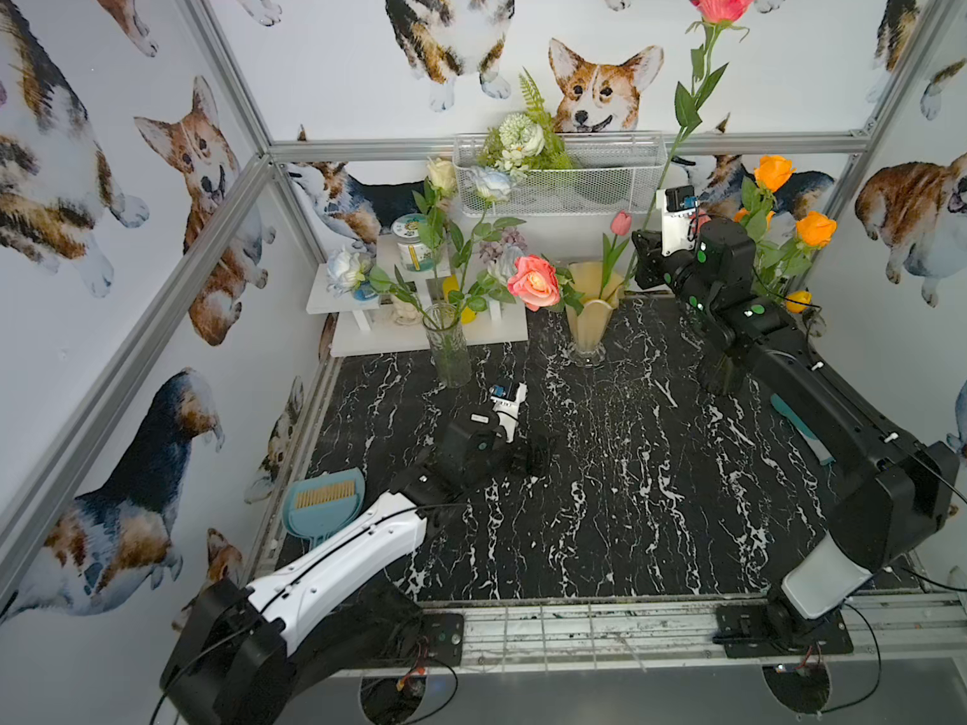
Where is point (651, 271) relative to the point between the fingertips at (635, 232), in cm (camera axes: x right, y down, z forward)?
1.1, 7.3, -7.3
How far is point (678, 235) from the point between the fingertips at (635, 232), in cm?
10.9
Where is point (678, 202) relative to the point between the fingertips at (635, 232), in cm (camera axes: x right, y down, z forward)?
3.3, -1.0, -13.2
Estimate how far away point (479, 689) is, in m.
0.726
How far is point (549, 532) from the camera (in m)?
0.864
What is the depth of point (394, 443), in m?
0.979
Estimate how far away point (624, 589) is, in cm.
80.3
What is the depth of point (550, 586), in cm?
80.6
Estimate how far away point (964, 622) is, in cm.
77.9
